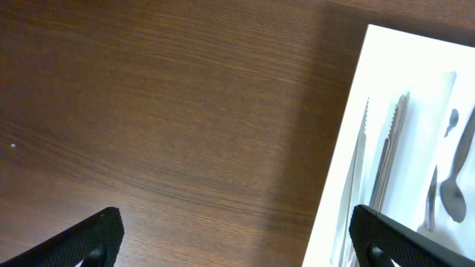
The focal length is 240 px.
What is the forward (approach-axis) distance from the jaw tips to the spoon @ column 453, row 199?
about 0.139 m
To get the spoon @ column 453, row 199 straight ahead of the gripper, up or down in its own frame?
down
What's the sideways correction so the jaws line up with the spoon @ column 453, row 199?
0.242 m to the right
